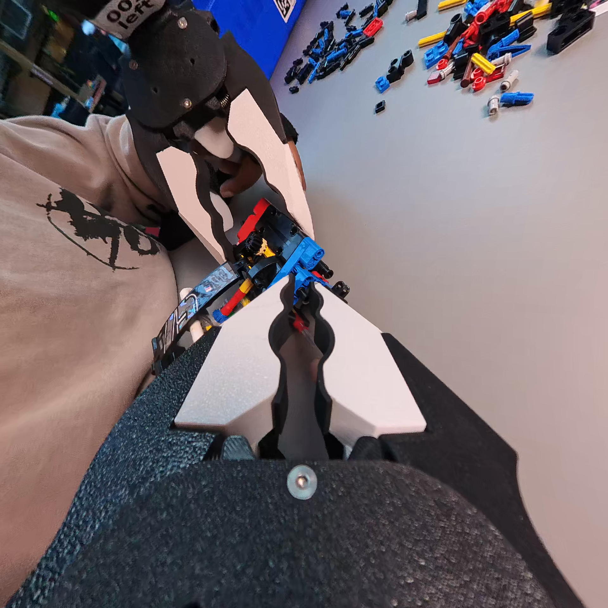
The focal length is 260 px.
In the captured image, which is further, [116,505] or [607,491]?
[607,491]

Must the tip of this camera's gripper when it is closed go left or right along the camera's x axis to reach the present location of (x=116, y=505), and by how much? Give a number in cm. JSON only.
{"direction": "left", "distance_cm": 3.6}

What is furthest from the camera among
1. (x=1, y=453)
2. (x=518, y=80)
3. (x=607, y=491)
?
(x=1, y=453)

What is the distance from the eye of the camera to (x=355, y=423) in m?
0.07

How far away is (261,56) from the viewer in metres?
0.37

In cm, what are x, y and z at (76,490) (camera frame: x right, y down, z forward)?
(-17.8, 14.6, 19.9)

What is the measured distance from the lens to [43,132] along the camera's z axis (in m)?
0.32

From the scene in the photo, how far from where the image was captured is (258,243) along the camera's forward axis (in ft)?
0.58

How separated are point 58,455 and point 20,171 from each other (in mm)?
290

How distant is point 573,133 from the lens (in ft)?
0.43

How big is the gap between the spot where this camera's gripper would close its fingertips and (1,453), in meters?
0.25

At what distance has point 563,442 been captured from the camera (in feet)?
0.33

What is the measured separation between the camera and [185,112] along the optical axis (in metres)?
0.17

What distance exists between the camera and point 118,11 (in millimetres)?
136

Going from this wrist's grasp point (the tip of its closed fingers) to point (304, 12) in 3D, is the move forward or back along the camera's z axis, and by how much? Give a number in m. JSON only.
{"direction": "forward", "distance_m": 0.237}

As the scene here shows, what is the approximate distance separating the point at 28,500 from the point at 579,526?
0.31m

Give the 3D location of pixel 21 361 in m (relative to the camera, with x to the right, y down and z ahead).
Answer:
(-0.231, 0.047, 0.209)

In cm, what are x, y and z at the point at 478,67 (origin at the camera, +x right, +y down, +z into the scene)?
(11.6, -15.7, 17.0)

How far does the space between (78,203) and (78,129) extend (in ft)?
0.39

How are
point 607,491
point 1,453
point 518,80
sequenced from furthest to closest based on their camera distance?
point 1,453 > point 518,80 > point 607,491

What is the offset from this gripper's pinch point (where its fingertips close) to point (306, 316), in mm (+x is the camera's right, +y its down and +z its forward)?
(2, 24, 36)

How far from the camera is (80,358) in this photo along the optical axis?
0.790 ft

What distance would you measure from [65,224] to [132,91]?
19.3 centimetres

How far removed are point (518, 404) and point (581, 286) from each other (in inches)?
2.29

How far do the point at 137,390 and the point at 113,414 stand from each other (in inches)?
1.34

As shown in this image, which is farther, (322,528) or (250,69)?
(250,69)

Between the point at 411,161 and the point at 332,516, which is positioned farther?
the point at 411,161
